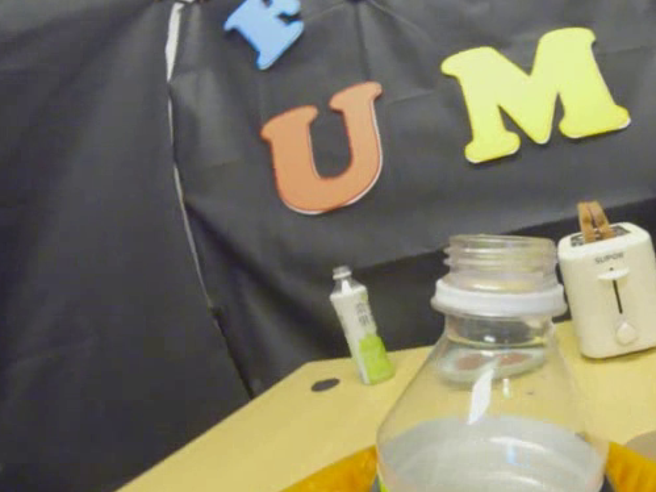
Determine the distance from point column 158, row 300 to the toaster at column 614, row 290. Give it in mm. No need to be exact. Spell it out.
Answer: Nine hundred fifty-two millimetres
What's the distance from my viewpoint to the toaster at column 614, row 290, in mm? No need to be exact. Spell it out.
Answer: Four hundred thirteen millimetres
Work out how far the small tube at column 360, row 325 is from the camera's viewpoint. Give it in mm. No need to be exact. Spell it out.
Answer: Six hundred sixty-four millimetres
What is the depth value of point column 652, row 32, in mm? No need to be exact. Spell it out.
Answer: Five hundred seventy-eight millimetres
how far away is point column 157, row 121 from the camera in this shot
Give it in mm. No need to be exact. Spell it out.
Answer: One thousand ninety-six millimetres
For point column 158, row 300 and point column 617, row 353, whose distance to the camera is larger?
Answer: Point column 158, row 300
